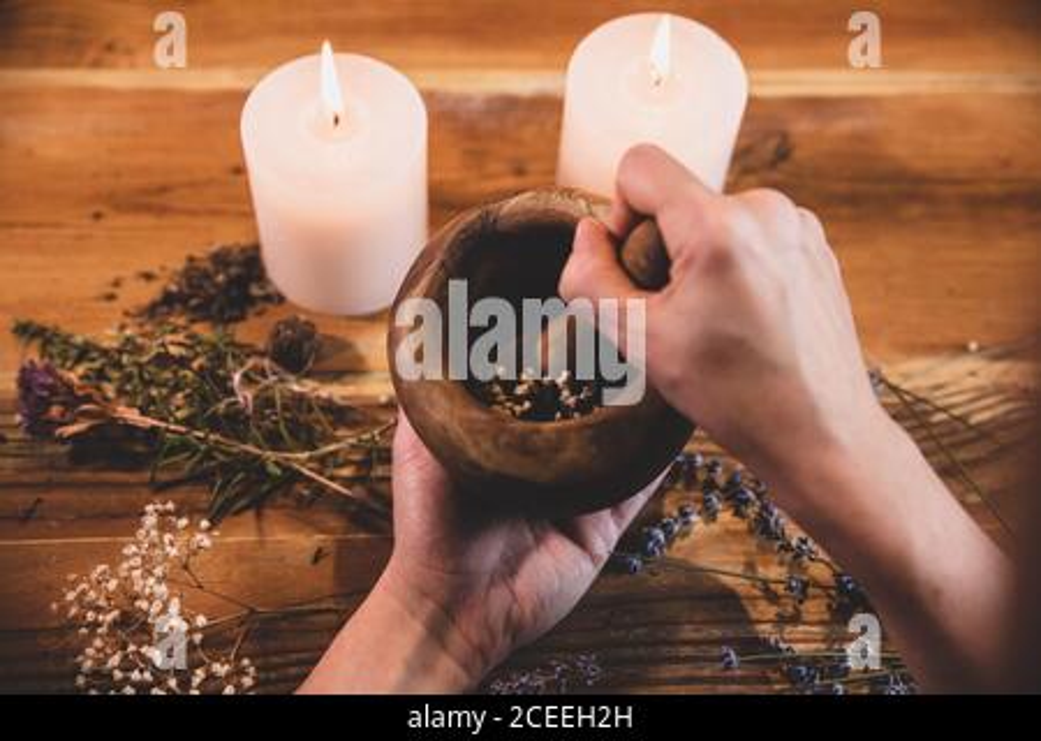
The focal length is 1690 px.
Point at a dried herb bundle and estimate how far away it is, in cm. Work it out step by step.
Pixel: (200, 411)
Endpoints: (28, 364), (371, 461)
Span in the image = sqrt((371 - 28)^2 + (461 - 364)^2) = 356 px
Real span: about 16.3 cm
Depth = focal length * real span / span in the image = 1690 * 16.3 / 356 = 77.4 cm
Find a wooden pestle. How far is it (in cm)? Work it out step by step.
Pixel: (646, 255)
Endpoints: (639, 223), (651, 290)
Span in the image = sqrt((651 - 639)^2 + (290 - 223)^2) = 68 px
Real span: about 2.6 cm
Depth = focal length * real span / span in the image = 1690 * 2.6 / 68 = 64.6 cm
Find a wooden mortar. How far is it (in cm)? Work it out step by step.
Pixel: (496, 436)
Endpoints: (491, 204), (567, 512)
Span in the image = sqrt((567 - 491)^2 + (512 - 204)^2) = 317 px
Real span: about 12.1 cm
Depth = focal length * real span / span in the image = 1690 * 12.1 / 317 = 64.5 cm
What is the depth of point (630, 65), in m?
0.784
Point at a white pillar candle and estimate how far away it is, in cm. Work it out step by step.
Pixel: (336, 179)
Endpoints: (327, 42), (345, 313)
Span in the image = sqrt((345 - 327)^2 + (313 - 42)^2) = 272 px
Real span: about 12.3 cm
Depth = focal length * real span / span in the image = 1690 * 12.3 / 272 = 76.4 cm
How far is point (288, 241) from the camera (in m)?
0.770
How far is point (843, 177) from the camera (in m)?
0.863
